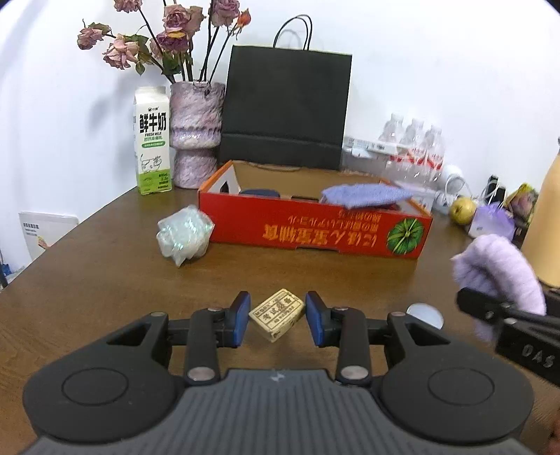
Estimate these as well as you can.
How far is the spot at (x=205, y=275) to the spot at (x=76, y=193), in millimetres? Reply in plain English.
I'd say 738 millimeters.
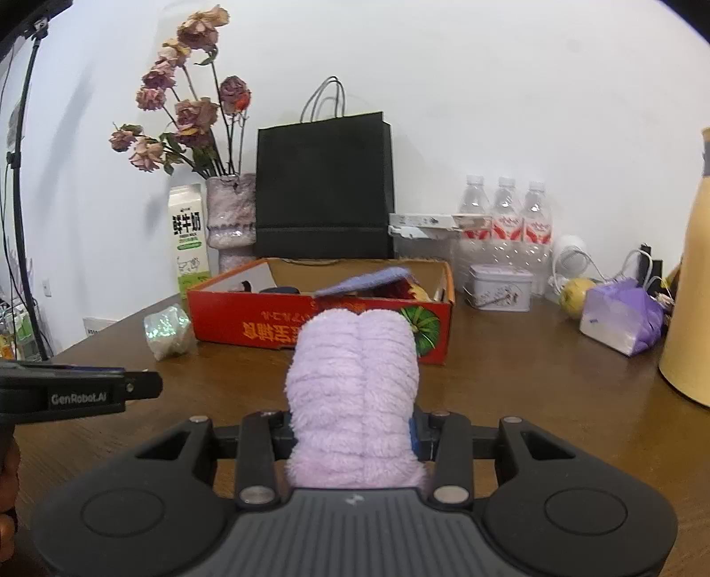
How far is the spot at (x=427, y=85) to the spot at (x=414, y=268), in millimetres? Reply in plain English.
I'd say 378 millimeters.
